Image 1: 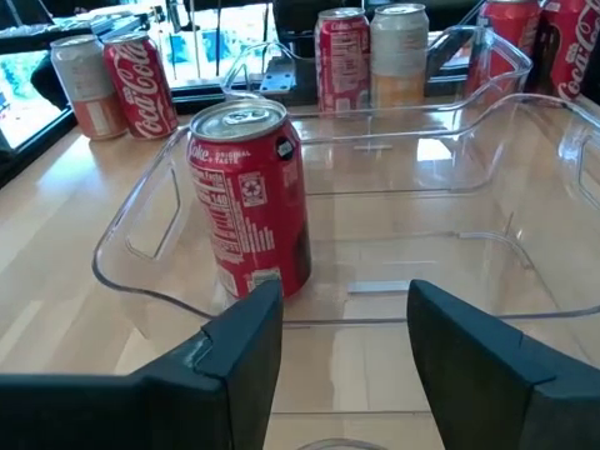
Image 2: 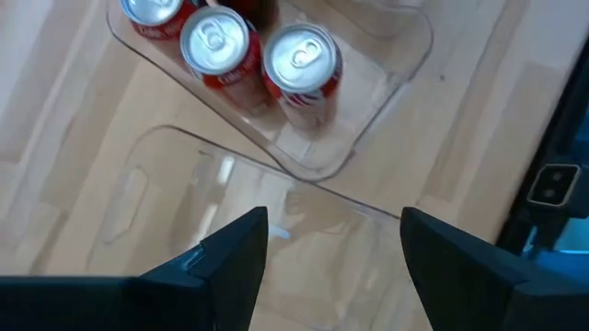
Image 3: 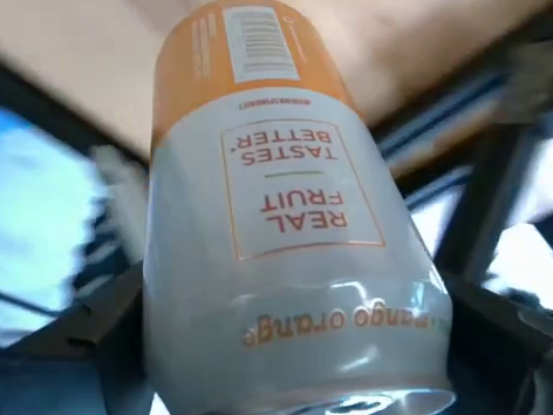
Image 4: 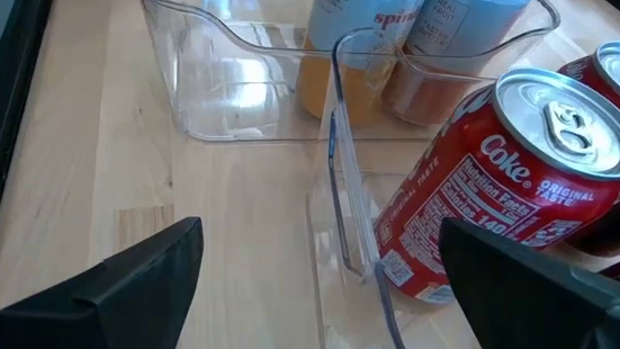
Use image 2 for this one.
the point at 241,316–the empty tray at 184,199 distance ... 0.299 meters
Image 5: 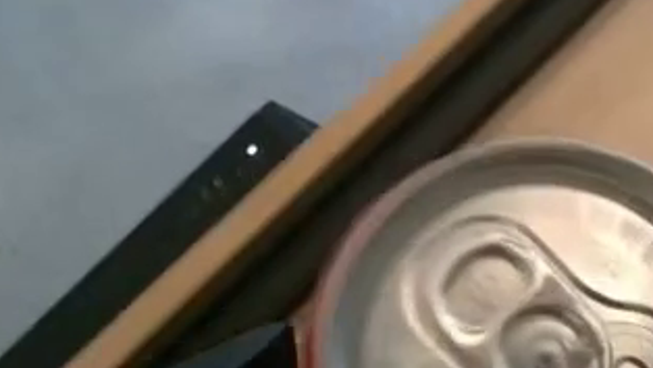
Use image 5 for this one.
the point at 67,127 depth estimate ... 1.136 meters
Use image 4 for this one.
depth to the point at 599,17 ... 0.529 meters
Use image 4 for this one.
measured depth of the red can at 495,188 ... 0.146 meters
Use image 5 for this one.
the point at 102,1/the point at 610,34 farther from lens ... the point at 102,1
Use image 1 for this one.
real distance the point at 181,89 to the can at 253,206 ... 0.480 meters
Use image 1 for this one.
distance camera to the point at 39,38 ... 1.723 meters
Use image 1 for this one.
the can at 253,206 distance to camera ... 0.221 meters
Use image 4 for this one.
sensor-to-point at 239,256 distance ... 0.217 meters
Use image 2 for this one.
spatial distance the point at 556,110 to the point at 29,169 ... 0.623 meters
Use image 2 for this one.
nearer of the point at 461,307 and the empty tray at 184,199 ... the point at 461,307
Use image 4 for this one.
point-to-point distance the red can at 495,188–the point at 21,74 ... 0.319 meters
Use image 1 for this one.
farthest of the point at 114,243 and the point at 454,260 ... the point at 114,243
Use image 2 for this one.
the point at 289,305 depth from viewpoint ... 0.336 meters
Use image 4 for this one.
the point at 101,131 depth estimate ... 0.252 meters
